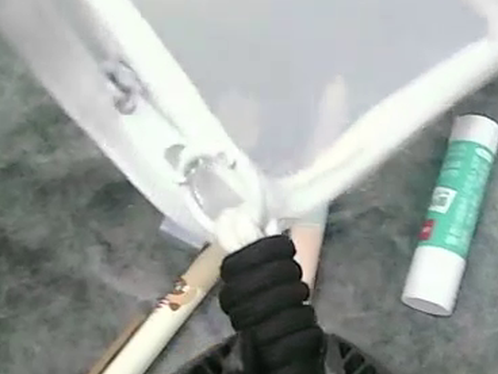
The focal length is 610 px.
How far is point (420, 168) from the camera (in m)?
0.259
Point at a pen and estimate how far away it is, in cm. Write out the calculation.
Pixel: (131, 370)
Edge pixels: (111, 346), (144, 373)
Apparent size = sqrt((144 - 111)^2 + (373 - 346)^2) = 43 px
True size ≈ 1.4 cm
Depth = focal length * true size / apparent size = 610 * 1.4 / 43 = 19.9 cm
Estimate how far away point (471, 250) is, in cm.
25.7
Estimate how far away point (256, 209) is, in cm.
14.6
